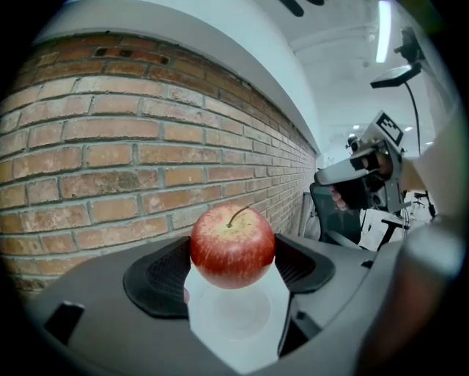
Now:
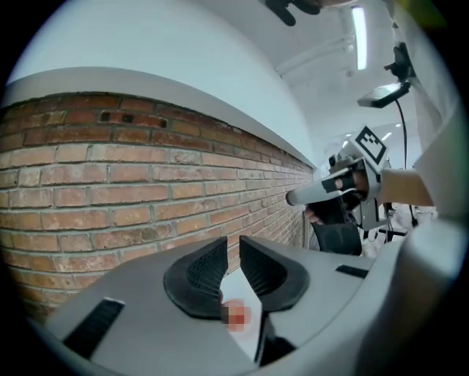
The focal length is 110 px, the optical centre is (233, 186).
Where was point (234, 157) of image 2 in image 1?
[241, 111]
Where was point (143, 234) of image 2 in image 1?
[120, 180]
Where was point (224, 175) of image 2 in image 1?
[229, 126]
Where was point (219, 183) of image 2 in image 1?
[222, 134]
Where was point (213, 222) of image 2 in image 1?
[212, 179]
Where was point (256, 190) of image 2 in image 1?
[262, 154]
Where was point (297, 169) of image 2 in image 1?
[302, 148]
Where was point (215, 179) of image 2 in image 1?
[217, 128]
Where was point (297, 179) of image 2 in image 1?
[301, 158]
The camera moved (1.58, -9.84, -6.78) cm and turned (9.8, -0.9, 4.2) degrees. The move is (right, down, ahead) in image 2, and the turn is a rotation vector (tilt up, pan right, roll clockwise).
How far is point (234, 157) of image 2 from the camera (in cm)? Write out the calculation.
Match in image 1: (241, 111)
Lens distortion: too large to triangulate
Estimated depth ≈ 51.6 cm
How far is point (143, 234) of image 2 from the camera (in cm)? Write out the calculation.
Match in image 1: (120, 180)
Lens distortion: too large to triangulate
Estimated depth ≈ 24.0 cm
